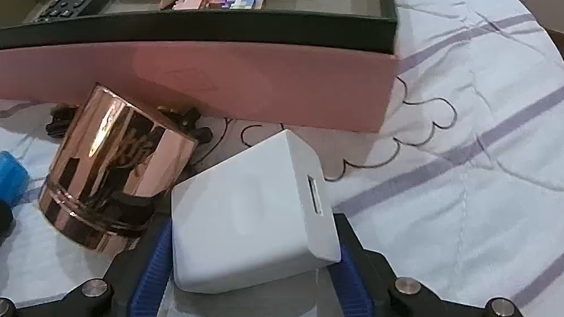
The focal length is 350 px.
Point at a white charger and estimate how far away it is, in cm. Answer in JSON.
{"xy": [252, 220], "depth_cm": 9.7}
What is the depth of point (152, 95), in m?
0.154
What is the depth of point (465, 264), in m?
0.105
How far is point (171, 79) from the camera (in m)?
0.142
